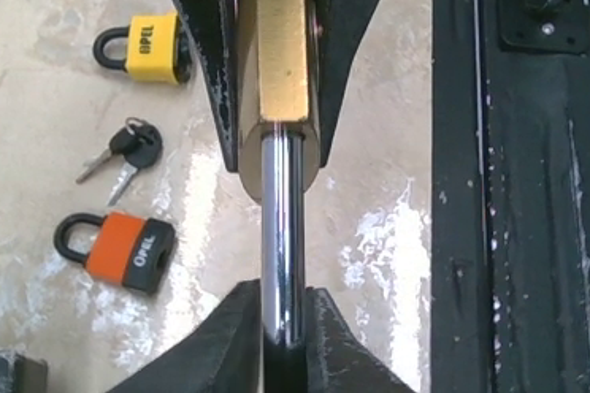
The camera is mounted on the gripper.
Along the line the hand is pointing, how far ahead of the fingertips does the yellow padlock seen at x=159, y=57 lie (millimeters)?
274 mm.
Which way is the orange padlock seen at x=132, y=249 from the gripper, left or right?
Left.
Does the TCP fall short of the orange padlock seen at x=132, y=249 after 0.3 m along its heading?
No.
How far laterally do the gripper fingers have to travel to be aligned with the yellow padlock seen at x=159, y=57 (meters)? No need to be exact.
Left 0.10 m.
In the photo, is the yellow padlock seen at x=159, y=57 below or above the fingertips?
Above.
